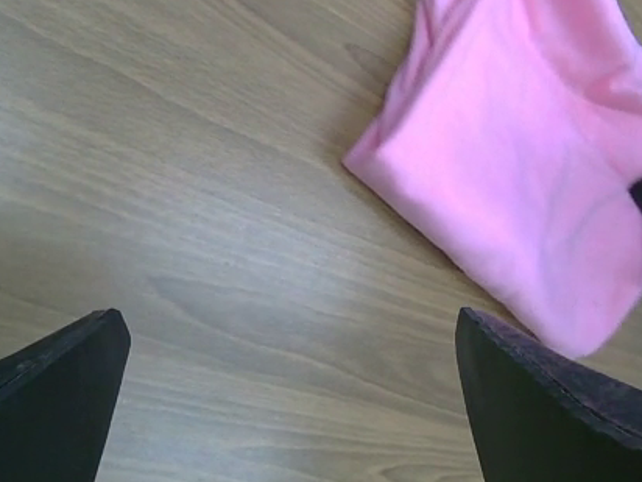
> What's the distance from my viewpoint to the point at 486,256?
Roughly 35.3 centimeters.
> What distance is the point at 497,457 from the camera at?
Around 12.1 centimeters.
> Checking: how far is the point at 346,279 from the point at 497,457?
About 20.9 centimeters, straight-line.
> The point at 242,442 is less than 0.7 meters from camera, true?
Yes
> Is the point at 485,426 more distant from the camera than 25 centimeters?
No
